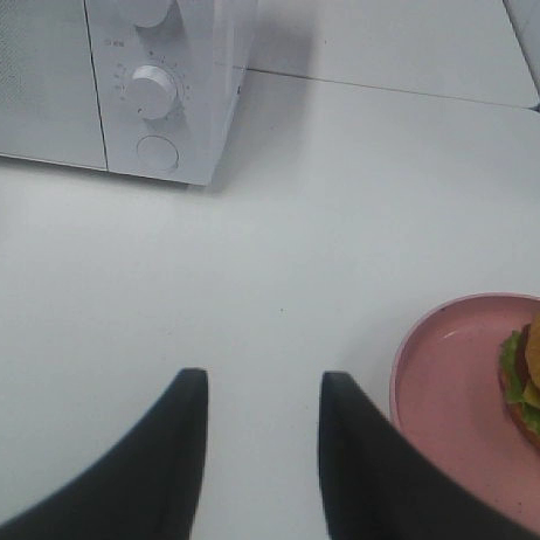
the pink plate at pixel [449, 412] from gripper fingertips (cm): 29.8
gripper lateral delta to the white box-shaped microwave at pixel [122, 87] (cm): left 10.5
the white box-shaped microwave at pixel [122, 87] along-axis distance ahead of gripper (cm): 37.1
